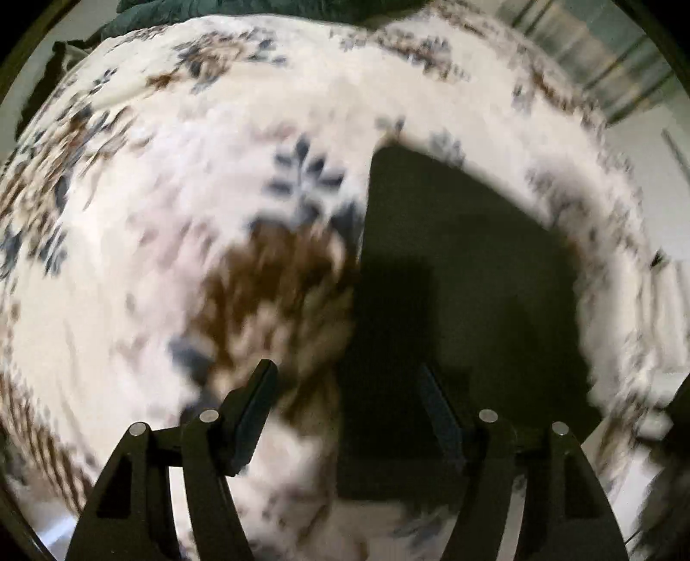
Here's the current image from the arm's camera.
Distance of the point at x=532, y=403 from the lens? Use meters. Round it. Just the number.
0.20
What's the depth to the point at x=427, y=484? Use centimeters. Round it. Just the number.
17
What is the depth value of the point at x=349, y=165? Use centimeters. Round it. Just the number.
21
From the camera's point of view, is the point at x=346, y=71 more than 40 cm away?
no
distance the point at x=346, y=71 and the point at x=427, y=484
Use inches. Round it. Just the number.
17
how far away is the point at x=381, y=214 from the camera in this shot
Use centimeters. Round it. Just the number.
21
